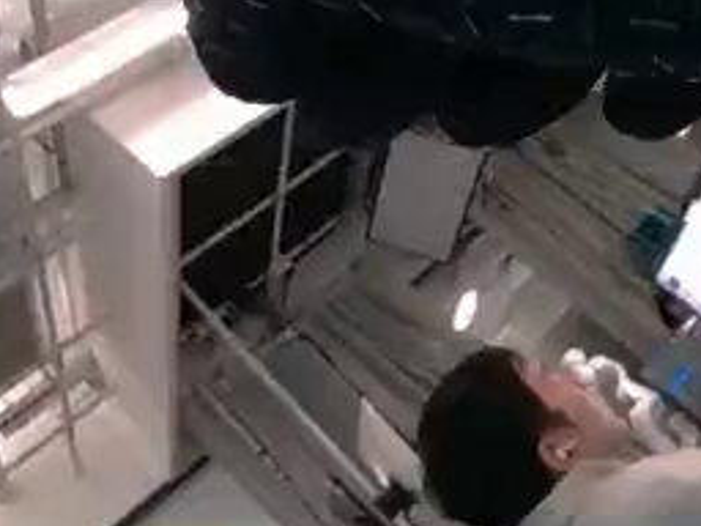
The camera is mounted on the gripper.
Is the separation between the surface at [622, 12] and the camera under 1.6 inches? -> No.
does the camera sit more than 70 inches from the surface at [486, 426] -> No.
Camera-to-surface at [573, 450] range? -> 46.6 inches.
